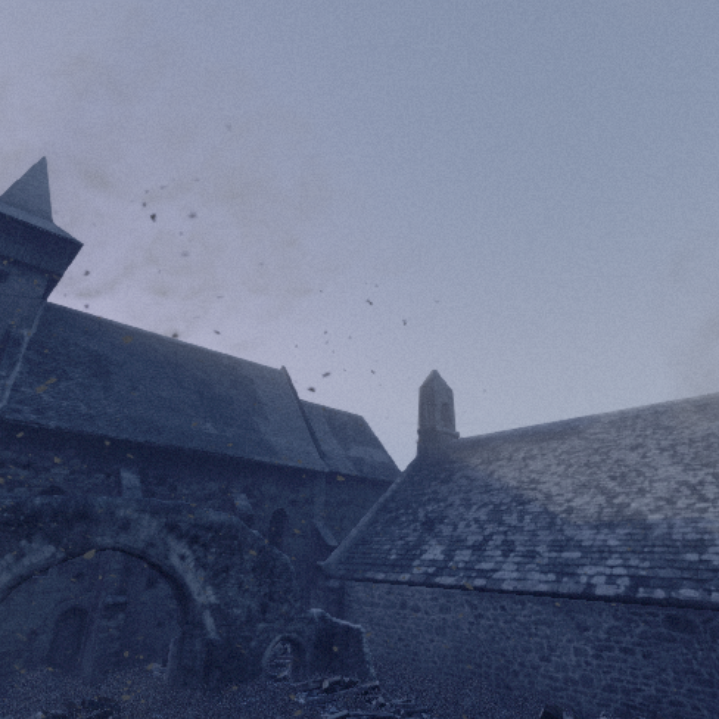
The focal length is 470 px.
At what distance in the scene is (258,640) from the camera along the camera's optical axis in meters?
13.8

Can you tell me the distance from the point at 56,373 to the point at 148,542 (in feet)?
27.8

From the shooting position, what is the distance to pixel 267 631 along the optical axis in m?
14.0

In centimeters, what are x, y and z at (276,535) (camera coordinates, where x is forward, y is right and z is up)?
(2055, -359, -757)

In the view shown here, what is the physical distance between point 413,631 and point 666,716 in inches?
290

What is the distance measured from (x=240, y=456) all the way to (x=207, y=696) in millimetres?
9080

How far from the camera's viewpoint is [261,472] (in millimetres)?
20477

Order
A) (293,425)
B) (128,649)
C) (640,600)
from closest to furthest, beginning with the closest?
1. (640,600)
2. (128,649)
3. (293,425)

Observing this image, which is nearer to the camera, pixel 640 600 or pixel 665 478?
pixel 640 600

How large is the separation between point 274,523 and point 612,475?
1337 centimetres

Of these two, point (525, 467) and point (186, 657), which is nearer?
point (186, 657)

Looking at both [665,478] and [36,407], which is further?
[36,407]

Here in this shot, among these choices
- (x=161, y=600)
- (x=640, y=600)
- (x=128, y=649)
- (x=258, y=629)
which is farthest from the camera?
(x=161, y=600)

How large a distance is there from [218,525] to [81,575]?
5.25m

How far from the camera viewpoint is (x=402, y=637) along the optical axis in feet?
52.8

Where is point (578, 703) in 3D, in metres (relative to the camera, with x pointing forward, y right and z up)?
(11.86, 5.34, -8.41)

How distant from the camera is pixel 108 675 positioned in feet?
45.2

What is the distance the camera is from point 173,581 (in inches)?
517

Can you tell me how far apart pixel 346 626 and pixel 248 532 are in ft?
13.7

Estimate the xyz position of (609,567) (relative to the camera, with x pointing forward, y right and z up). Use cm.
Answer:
(1251, 650, -543)

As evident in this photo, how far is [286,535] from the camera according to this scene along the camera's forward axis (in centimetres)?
2064

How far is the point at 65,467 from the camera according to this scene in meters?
15.6

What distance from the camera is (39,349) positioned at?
701 inches
